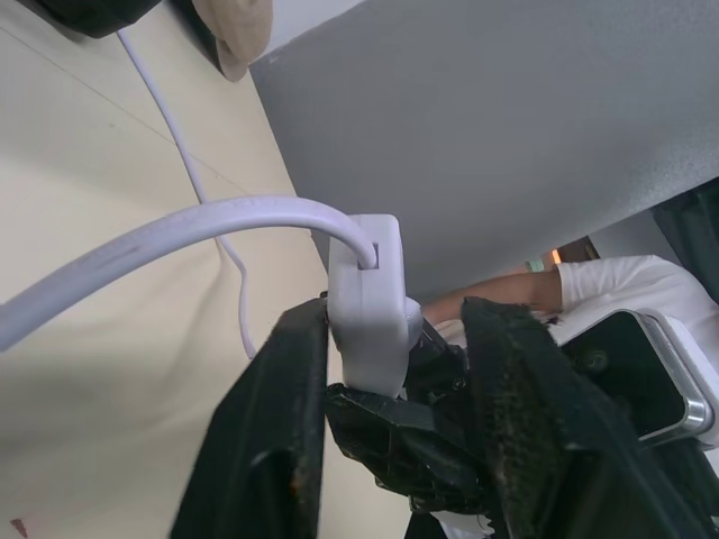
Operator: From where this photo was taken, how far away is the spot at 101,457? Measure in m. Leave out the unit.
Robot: 0.168
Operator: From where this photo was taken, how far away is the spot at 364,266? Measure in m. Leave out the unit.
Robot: 0.091
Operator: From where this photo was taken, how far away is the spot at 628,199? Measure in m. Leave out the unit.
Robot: 0.836
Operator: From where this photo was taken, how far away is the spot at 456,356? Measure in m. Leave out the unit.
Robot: 0.151
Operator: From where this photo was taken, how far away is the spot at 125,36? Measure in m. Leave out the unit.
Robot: 0.334
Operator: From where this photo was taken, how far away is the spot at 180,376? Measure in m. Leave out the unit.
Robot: 0.232
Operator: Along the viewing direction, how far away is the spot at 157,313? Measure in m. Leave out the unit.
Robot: 0.238
